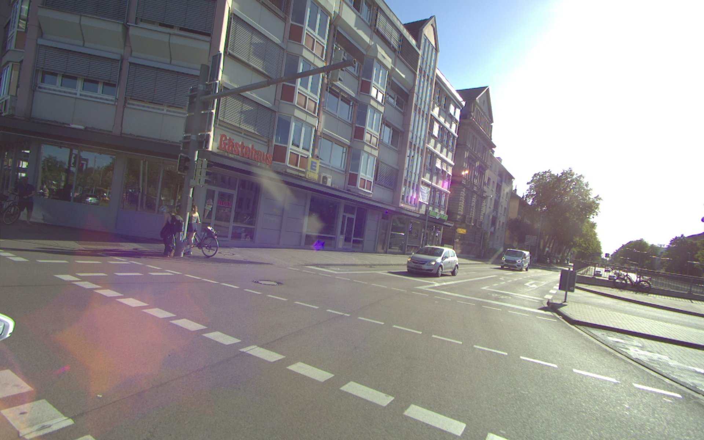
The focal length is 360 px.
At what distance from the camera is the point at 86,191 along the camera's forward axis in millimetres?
24258

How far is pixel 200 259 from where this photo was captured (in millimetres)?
12072

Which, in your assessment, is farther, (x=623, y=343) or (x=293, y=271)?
(x=293, y=271)

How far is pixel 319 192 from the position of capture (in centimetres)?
2020

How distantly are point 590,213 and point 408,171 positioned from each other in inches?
2511

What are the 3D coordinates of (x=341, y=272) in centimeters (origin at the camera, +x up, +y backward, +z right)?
(-163, -1450, -49)

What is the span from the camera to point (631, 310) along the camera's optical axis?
579 inches

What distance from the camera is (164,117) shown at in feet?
47.7

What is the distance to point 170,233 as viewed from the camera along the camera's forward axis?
11155mm

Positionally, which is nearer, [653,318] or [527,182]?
[653,318]

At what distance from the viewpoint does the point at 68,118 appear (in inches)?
553

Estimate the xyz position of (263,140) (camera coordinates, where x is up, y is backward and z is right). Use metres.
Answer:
(4.19, -17.74, -4.44)

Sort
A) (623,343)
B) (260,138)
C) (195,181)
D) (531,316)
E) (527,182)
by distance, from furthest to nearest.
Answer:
(527,182)
(260,138)
(195,181)
(531,316)
(623,343)

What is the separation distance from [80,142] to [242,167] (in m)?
5.93

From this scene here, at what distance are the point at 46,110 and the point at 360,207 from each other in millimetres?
17247

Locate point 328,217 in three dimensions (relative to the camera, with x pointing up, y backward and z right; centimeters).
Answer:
(100, -3073, -215)

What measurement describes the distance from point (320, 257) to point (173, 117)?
884cm

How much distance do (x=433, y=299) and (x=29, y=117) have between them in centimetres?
1626

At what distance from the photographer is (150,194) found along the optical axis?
25.2m

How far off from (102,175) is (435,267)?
22.9 m

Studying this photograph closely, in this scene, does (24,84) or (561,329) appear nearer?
(561,329)

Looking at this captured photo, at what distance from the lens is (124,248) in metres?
11.9

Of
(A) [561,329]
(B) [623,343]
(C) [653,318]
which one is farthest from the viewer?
(C) [653,318]
